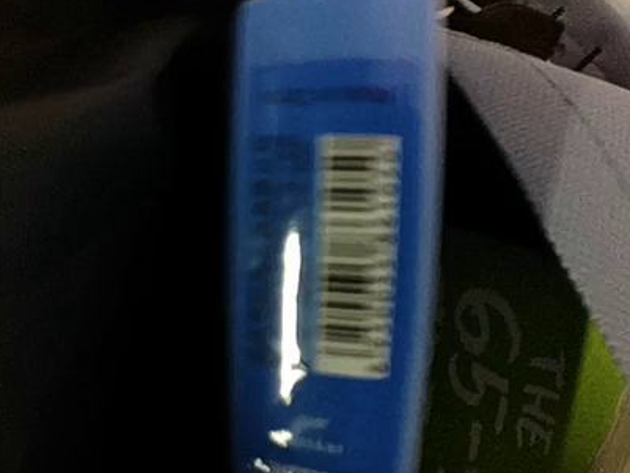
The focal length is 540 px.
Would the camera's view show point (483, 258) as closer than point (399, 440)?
No

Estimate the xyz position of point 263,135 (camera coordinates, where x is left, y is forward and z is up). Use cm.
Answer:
(0.6, 6.0, 1.1)

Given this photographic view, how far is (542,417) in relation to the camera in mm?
82

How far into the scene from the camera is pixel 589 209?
7.2 centimetres

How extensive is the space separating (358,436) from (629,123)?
6.1 cm

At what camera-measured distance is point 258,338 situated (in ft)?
0.200

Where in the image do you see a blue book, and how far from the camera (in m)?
(335, 305), 0.058 m

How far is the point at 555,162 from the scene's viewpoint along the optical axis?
74 mm

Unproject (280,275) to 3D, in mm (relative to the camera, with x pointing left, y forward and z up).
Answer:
(4, 60, -4)

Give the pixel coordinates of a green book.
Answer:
(531, 462)

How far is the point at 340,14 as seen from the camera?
5.7 centimetres

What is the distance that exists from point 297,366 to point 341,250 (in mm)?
14

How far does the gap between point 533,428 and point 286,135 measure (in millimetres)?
63

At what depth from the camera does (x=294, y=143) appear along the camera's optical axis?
0.194 feet

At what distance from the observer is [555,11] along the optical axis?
18.8 cm

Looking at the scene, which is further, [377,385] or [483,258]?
[483,258]

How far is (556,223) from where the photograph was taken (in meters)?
0.073
